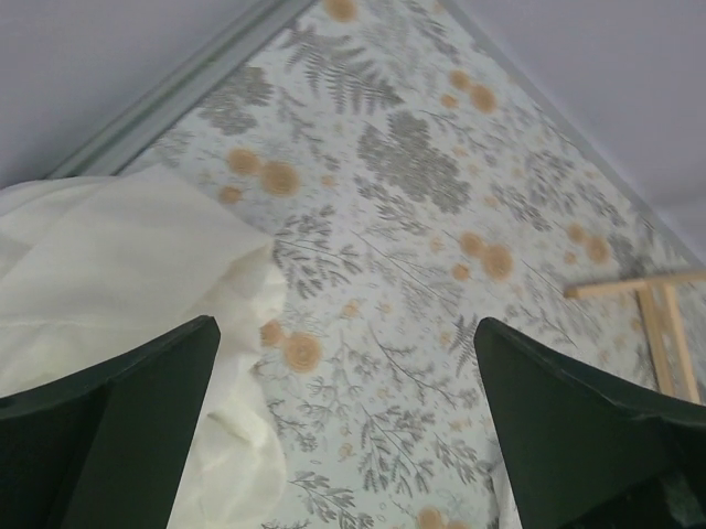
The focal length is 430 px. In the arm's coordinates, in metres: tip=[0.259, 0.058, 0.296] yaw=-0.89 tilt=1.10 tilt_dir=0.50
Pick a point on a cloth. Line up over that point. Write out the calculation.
Cloth: at (111, 261)
Where the gripper would land: (256, 341)
Offset right in the picture ≈ -0.112 m
Offset up in the picture ≈ 0.055 m
Picture right, in the arm's axes = (cos(yaw), sin(yaw)) = (cos(-0.89), sin(-0.89)) = (0.629, -0.777)
Picture up, in the arm's axes = (-sin(yaw), cos(yaw)) = (0.777, 0.629)
Move = offset right × picture right + offset up × picture up = -0.112 × (0.629, -0.777) + 0.055 × (0.777, 0.629) = (-0.028, 0.122) m
Target = tip + move = (0.259, 0.058) + (-0.028, 0.122) = (0.231, 0.180) m
Length of the move = √((-0.028)² + 0.122²) = 0.125 m
Lined up already (within 0.02 m)? 0.125 ≥ 0.02, so no
